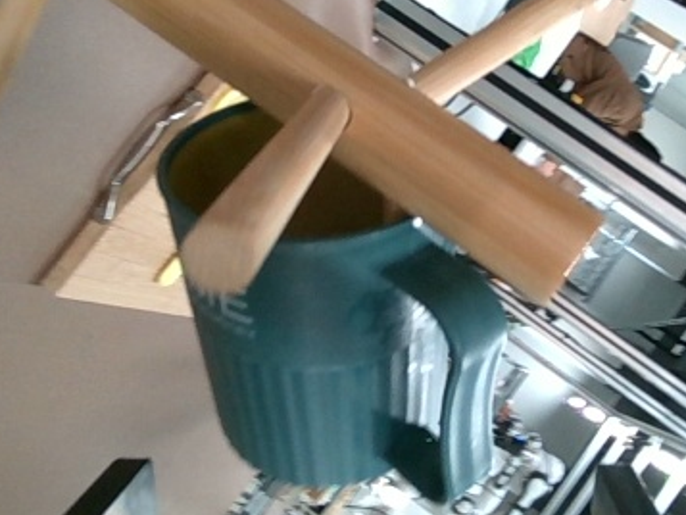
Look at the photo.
* **z offset point (x=66, y=354) from point (x=471, y=354):** 19.2 inches
* **depth of point (x=279, y=464):** 8.6 inches
* **point (x=644, y=494) camera range:** 5.1 inches
* **nearer item, point (x=269, y=171) vs point (x=235, y=77):** Point (x=269, y=171)
* **distance camera to point (x=133, y=289):** 25.7 inches
